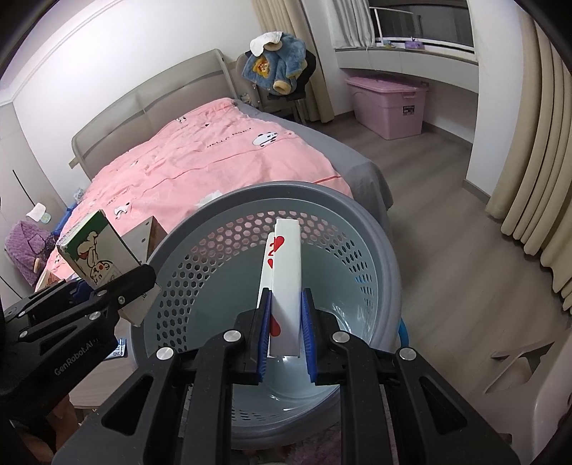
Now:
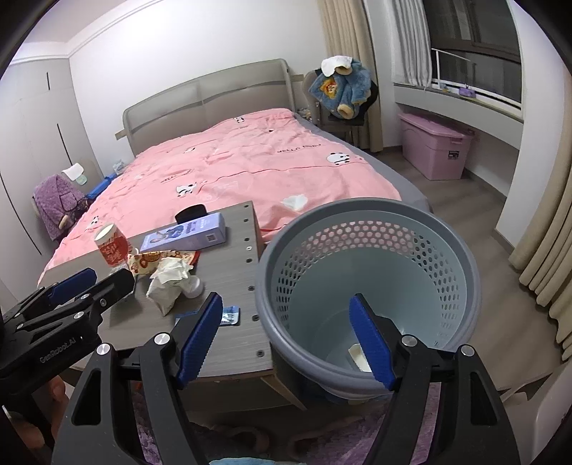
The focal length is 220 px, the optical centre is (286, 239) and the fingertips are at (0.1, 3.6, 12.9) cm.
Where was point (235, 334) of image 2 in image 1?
[121, 366]
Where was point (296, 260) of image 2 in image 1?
[191, 268]
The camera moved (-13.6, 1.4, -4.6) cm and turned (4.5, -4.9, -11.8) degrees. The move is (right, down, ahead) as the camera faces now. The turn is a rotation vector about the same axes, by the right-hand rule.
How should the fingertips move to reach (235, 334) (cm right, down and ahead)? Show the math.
Same point in image 1: (121, 366)
Lens distortion: too large to triangulate
Depth by eye ≈ 21.7 cm
Right of the camera ≈ -5.5 cm
Down from the camera ≈ 10.2 cm
From the fingertips = (right, down, depth) − fingertips = (-5.5, 10.2, 21.7) − (0.1, 3.6, 12.9) = (-5.6, 6.6, 8.8) cm
Between the fingers? no
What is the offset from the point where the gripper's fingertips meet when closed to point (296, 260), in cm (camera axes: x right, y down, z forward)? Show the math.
Same point in image 1: (191, 268)
Lens distortion: too large to triangulate
Depth by eye ≈ 31.9 cm
Right of the camera = (x − centre x) × depth / focal length = (296 − 286) × 31.9 / 220 = 1.4 cm
Down from the camera = (y − centre y) × depth / focal length = (260 − 239) × 31.9 / 220 = 3.0 cm
From the fingertips = (right, down, depth) − fingertips = (1.4, 3.0, 31.9) − (0.1, 3.6, 12.9) = (1.3, -0.6, 19.0) cm
Between the fingers? no
